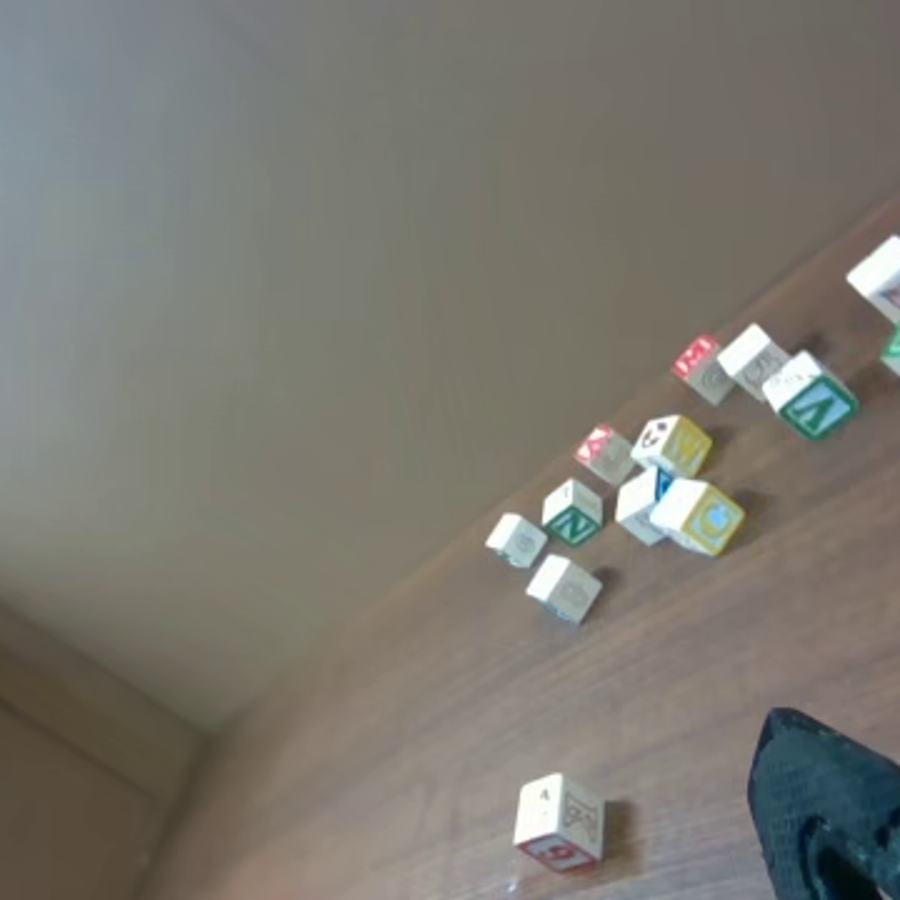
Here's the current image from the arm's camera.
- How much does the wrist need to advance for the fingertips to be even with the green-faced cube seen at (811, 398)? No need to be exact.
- 13 in
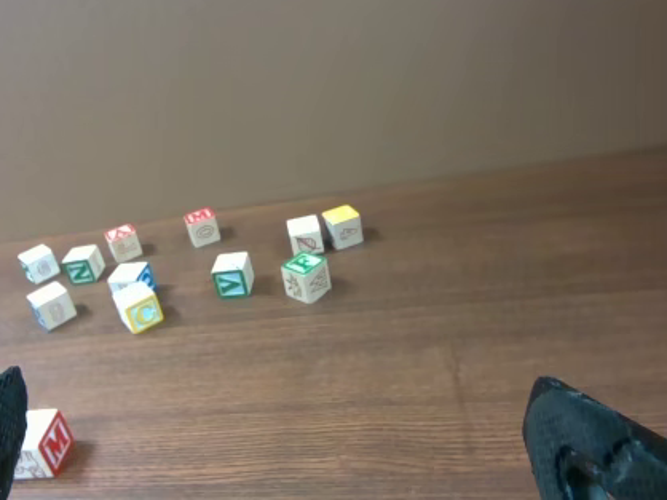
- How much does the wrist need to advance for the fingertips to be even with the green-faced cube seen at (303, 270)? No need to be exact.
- 12 in
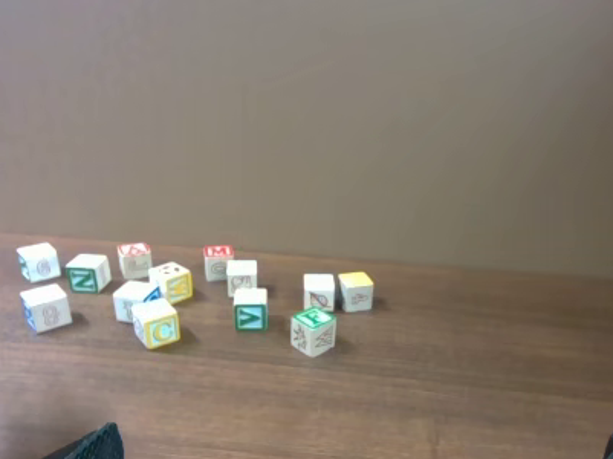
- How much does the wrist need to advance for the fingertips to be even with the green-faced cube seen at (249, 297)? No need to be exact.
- 14 in
